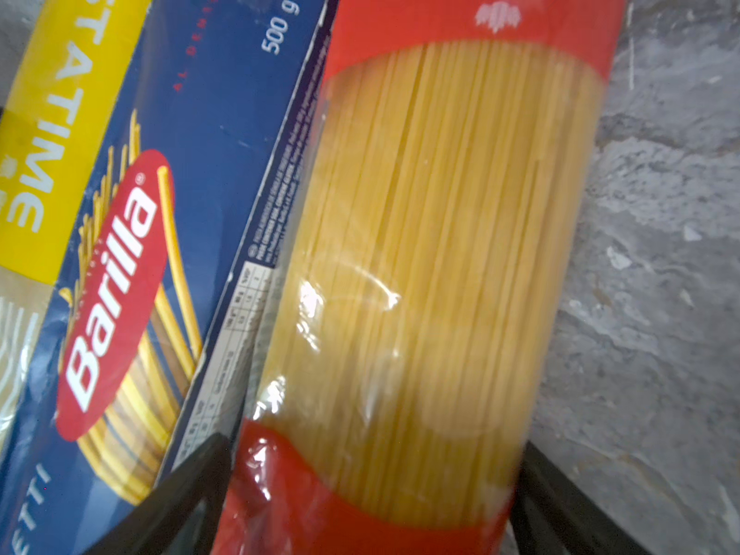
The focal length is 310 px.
Q: Which way, up or down in the wrist camera picture, should the jaws move so they point straight at the narrow spaghetti box at [173, 243]?
A: Up.
Q: Give the along-axis distance from the fingertip plane to the narrow spaghetti box at [173, 243]. Round it.
A: 2 centimeters.
Q: How far should you strafe to line up with the narrow spaghetti box at [173, 243]? Round it.
A: 5 centimeters left.
